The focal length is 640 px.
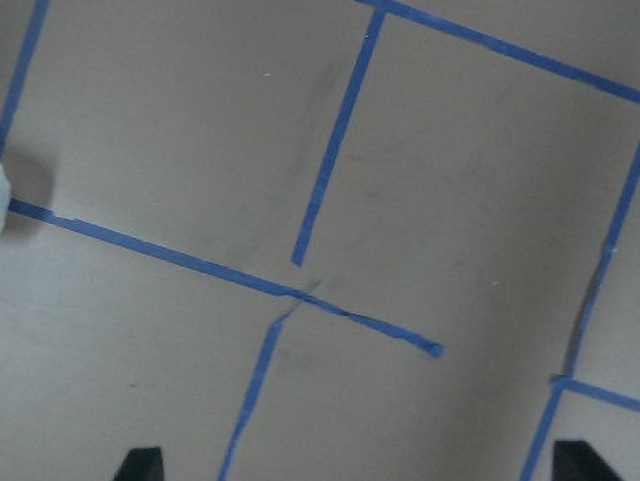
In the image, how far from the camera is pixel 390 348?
1.697ft

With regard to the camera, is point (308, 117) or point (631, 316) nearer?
point (308, 117)

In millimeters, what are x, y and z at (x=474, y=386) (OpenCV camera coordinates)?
(126, 119, 525)

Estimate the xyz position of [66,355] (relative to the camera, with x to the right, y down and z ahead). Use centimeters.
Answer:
(-20.0, 9.0, 50.0)

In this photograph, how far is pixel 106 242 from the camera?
1.618 feet

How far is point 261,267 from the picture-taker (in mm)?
503

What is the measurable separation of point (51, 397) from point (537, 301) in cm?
39.6

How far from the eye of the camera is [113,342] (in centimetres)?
50.1

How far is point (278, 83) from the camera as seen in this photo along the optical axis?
0.489 m

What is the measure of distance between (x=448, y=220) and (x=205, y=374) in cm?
22.9

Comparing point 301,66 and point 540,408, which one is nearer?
point 301,66

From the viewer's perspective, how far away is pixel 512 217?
1.683ft

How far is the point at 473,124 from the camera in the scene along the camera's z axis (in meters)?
0.503

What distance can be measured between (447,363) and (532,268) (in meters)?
0.103

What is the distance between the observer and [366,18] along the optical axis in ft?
1.603

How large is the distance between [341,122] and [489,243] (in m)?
0.153

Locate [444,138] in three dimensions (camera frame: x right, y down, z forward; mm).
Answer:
(98, -80, 502)

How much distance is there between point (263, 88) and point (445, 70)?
0.468 ft

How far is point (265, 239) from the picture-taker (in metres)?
0.501

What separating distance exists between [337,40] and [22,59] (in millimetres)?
239

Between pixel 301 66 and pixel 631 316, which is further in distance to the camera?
pixel 631 316
